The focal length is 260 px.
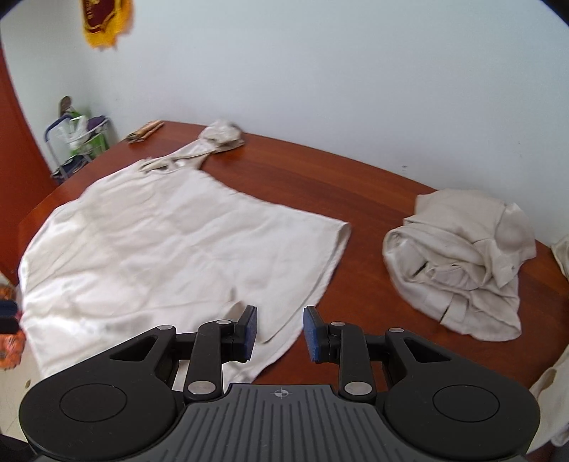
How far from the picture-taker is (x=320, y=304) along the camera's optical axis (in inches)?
12.21

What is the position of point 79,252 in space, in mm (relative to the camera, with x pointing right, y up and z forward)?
(-401, -7, 415)

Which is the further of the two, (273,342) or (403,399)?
(273,342)

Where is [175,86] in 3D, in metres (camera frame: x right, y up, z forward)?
(-0.345, 0.528, 0.697)

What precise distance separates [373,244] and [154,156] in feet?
2.03

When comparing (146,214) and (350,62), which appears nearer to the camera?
(350,62)

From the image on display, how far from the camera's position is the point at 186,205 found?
45.3 cm

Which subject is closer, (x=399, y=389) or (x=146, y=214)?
(x=399, y=389)

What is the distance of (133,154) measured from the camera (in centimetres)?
69.8

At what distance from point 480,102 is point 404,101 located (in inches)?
5.25

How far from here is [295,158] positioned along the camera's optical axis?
53.0cm

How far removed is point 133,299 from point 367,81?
20.12 inches

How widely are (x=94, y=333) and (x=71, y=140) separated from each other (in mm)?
1490

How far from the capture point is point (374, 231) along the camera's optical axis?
0.38 metres

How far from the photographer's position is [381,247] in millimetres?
354

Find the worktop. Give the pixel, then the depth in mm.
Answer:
[356, 199], 425 mm

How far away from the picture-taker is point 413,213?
0.39m

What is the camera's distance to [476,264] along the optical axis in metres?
0.26
